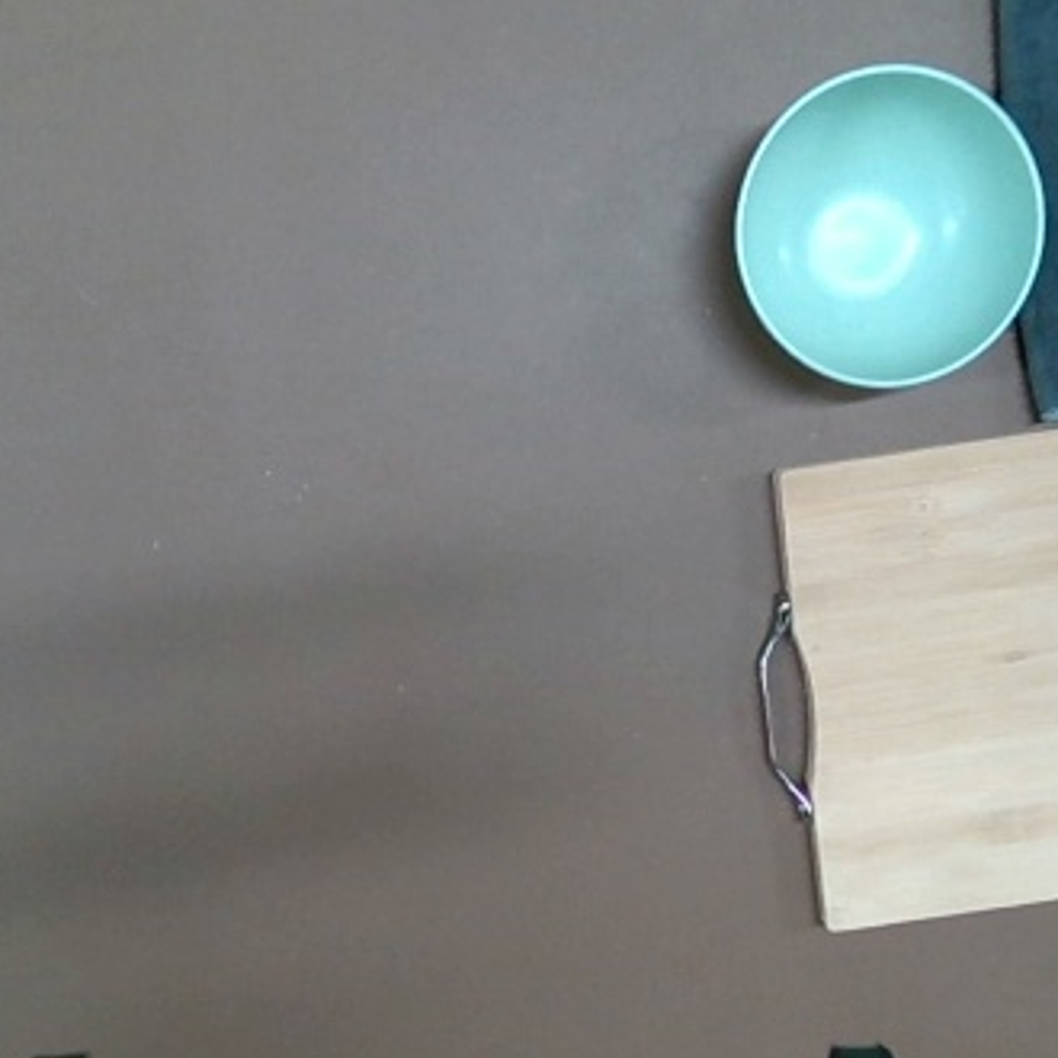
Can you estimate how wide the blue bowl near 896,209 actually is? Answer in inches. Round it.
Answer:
5
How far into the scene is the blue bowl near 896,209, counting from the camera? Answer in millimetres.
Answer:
568
